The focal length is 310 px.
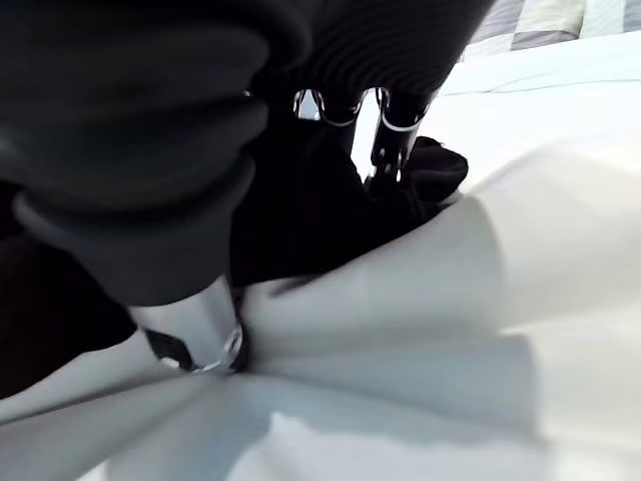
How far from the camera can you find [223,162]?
0.208 ft

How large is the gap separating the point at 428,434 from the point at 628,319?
0.090 meters

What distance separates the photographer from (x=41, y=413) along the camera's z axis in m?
0.112

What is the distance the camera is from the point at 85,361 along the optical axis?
112 millimetres

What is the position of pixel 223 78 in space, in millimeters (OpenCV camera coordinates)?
(-13, -29, 52)

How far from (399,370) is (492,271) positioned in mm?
55

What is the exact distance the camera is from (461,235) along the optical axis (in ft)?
0.450

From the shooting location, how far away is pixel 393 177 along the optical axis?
17.3cm

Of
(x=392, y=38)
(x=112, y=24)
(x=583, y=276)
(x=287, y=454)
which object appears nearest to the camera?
(x=112, y=24)

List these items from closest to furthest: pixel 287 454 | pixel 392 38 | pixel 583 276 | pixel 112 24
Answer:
pixel 112 24 < pixel 392 38 < pixel 287 454 < pixel 583 276

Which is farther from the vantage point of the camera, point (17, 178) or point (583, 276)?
point (583, 276)

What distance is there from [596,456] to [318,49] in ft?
0.483

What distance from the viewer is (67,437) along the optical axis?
0.348ft

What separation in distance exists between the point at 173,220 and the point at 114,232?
0.011 meters

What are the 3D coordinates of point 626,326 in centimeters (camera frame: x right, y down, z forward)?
(12.1, 2.6, 11.8)

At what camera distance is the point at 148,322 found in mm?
93

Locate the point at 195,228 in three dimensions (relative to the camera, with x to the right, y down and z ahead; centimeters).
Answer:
(-2.4, -0.6, 6.9)

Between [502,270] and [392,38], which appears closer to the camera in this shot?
[392,38]

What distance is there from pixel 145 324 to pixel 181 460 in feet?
0.154

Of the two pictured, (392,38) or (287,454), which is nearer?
(392,38)

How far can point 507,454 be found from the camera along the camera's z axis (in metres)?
0.100

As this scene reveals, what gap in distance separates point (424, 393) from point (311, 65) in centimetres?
11.5

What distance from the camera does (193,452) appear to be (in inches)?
4.10
